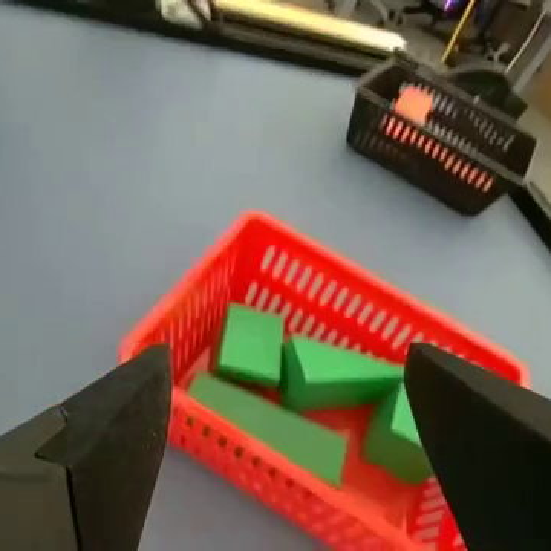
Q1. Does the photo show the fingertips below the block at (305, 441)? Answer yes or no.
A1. no

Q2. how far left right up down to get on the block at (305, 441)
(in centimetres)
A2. right: 1.8 cm, down: 8.7 cm

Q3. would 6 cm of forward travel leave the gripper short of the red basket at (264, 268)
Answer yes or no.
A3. yes

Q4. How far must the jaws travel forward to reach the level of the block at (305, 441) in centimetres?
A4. 8.2 cm

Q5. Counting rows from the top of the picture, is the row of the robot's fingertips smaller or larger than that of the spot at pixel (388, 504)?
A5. smaller

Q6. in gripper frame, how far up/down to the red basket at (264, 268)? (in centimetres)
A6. down: 3.1 cm

